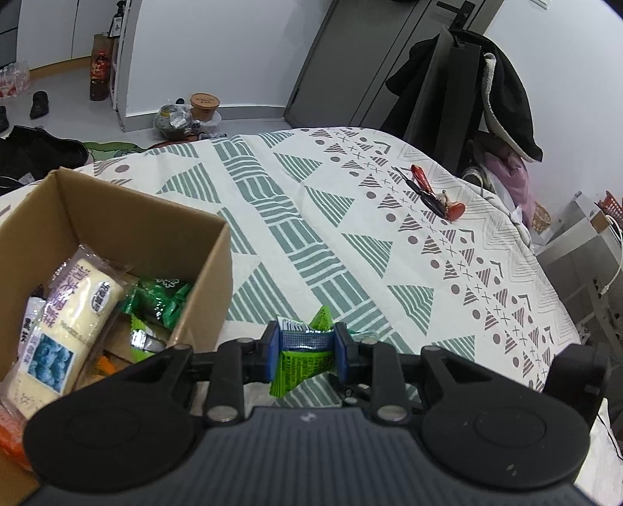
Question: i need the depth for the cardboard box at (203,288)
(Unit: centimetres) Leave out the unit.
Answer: 13.1

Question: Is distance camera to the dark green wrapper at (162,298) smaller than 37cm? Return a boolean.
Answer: True

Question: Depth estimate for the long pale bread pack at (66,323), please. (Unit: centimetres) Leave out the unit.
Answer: 12.4

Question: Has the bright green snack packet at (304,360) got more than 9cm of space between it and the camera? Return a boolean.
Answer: True

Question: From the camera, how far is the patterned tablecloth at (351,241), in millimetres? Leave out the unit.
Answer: 347

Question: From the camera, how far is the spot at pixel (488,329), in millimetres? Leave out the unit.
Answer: 330

